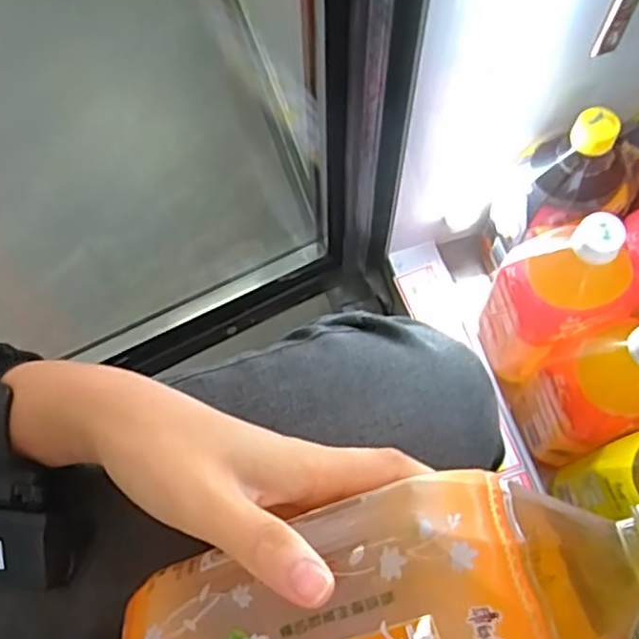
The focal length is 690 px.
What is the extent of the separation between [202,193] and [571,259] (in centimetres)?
52.7

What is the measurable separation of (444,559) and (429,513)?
0.57 inches

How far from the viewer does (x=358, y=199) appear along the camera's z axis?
1.888ft

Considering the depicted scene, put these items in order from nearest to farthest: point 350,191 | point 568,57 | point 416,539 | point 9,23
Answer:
point 416,539 < point 568,57 < point 350,191 < point 9,23

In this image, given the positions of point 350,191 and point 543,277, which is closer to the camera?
point 543,277

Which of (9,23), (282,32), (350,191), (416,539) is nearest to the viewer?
(416,539)

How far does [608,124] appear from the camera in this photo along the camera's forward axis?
0.495 meters

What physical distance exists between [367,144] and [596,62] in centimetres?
16.8

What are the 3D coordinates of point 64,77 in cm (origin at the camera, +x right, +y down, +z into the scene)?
(-37.6, -35.6, 102.3)

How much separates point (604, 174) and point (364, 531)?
1.350 ft

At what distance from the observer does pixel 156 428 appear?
247 mm

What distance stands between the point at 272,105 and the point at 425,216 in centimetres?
22.6

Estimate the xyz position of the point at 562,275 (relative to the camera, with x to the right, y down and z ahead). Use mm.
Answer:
(177, -32, 506)

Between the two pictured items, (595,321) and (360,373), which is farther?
(595,321)

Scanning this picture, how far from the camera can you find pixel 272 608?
0.733ft

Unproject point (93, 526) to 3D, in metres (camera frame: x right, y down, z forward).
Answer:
(-0.100, 0.092, 0.300)

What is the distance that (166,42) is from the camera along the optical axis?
1.033 m

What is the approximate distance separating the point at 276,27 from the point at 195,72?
0.937 feet

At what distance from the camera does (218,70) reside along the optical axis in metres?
0.998

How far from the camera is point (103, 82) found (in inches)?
40.69

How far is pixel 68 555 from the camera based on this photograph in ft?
0.926

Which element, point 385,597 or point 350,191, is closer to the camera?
point 385,597

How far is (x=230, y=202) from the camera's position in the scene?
87.7 centimetres
